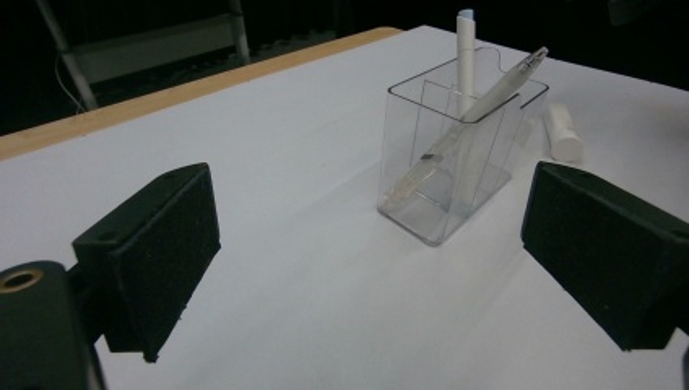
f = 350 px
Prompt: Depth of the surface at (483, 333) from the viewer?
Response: 8.2 inches

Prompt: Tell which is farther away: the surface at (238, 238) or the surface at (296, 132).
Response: the surface at (296, 132)

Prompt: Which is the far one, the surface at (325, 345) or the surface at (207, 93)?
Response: the surface at (207, 93)

